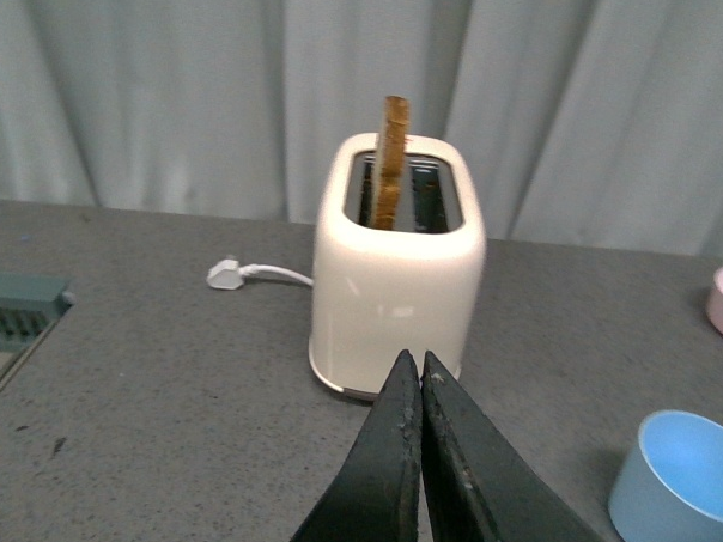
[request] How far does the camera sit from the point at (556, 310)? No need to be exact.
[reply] about 536 mm
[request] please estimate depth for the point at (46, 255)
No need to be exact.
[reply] about 571 mm
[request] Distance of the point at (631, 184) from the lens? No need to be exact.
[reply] about 594 mm
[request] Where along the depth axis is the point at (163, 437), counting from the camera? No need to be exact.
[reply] about 374 mm
